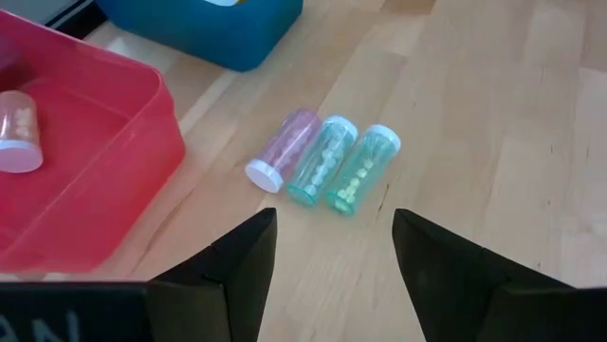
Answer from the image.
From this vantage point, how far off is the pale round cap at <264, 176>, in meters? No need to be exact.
0.20 meters

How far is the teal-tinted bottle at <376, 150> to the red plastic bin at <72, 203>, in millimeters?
176 millimeters

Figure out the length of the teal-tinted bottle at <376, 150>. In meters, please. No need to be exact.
0.07 meters

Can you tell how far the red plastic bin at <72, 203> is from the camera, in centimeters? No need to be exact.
15 centimeters

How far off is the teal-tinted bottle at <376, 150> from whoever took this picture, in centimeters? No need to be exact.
21 centimeters

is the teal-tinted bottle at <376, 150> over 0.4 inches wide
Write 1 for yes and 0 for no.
1

